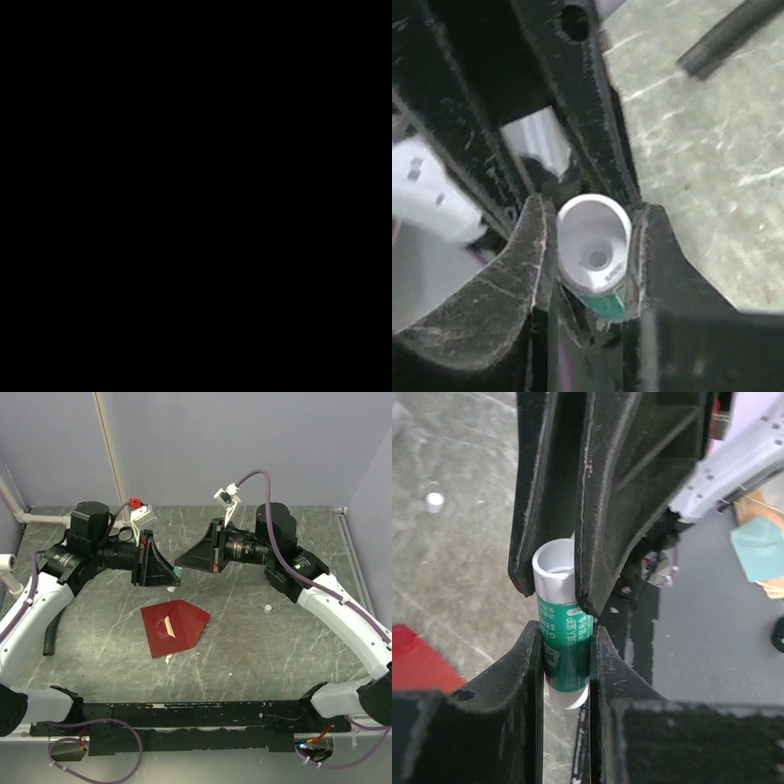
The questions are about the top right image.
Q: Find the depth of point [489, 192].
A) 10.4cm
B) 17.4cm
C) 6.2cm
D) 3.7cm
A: B)
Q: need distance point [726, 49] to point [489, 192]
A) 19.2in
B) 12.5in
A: A)
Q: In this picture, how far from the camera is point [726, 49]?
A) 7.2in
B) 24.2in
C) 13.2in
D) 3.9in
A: B)
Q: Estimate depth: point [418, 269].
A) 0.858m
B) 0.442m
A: A)
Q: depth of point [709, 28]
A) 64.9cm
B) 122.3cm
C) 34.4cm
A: A)
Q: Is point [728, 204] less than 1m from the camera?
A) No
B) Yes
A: B)
